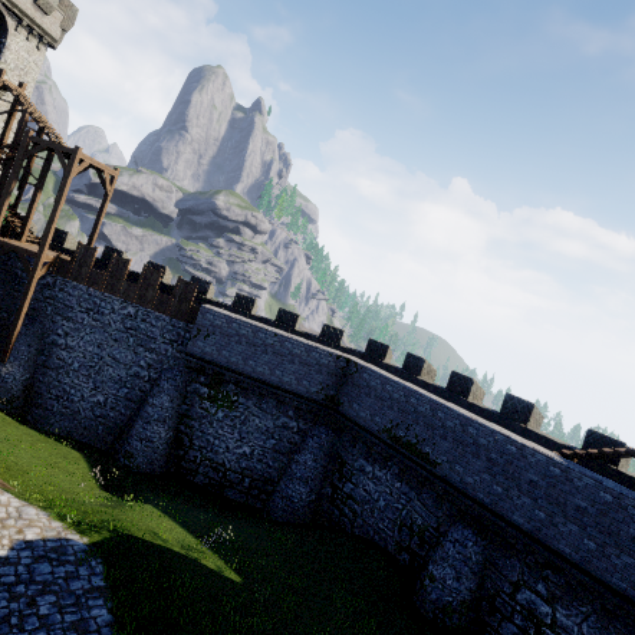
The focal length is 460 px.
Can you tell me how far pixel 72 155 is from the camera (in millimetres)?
23419

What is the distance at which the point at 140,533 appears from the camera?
15.5 meters

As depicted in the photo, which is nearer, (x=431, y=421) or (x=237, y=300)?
(x=431, y=421)

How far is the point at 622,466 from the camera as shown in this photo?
18118 mm

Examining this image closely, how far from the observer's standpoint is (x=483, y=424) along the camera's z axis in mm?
17487

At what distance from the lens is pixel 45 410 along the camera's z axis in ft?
82.8

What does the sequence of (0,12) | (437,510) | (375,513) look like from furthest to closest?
(0,12)
(375,513)
(437,510)

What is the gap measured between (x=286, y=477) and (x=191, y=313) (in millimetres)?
9604

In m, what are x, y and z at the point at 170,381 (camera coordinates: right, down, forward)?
(-7.65, 3.25, 24.00)

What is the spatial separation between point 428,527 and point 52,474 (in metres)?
15.4

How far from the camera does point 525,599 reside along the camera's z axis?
1587 cm

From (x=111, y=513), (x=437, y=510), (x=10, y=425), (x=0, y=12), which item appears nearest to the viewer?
(x=111, y=513)

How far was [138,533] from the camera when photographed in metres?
15.4

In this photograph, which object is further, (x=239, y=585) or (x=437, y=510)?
(x=437, y=510)

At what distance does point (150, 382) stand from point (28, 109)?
17.5 metres

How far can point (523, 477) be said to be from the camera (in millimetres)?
16124

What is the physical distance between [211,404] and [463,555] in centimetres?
1363

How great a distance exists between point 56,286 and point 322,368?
15284 millimetres

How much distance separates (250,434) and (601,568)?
614 inches

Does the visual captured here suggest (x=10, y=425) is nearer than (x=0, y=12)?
Yes

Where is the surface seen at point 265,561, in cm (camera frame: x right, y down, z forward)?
(-188, 859, 1697)

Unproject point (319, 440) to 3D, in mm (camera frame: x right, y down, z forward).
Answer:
(89, 5959, 23065)

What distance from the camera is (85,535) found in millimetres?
14344
